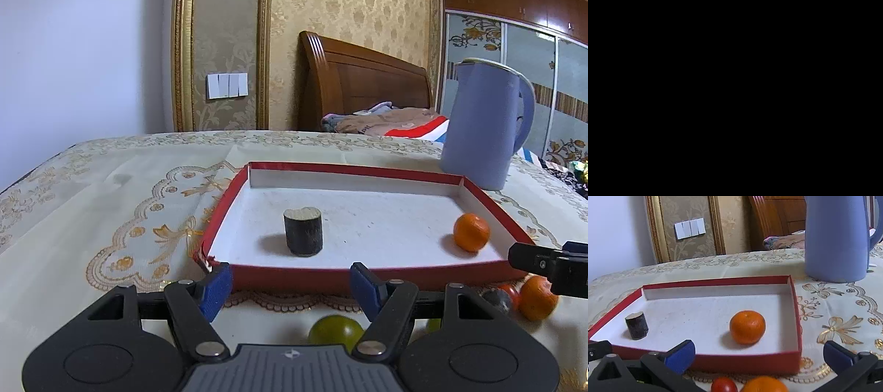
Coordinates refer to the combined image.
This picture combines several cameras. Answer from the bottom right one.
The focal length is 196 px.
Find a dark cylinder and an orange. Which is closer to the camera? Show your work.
Dark cylinder: pixel (637, 325), depth ≈ 25.2 cm
Orange: pixel (747, 326), depth ≈ 22.1 cm
Comparison: 22.1 < 25.2
Closer: orange
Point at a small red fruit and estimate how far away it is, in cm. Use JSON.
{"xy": [724, 387], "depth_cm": 15.3}
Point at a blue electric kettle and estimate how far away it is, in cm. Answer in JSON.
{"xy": [839, 228], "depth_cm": 34.1}
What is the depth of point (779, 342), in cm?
23.0
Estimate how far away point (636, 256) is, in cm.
89.6
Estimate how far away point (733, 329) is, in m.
0.23
